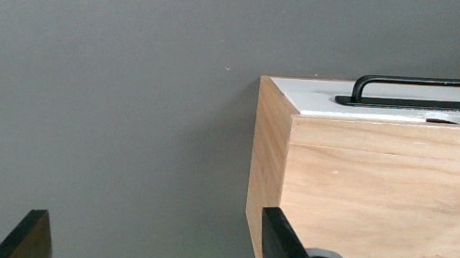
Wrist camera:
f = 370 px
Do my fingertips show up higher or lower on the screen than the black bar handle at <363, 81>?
Lower.
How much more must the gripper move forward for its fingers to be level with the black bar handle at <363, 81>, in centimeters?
Approx. 26.9 cm.
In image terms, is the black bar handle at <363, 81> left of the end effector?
No
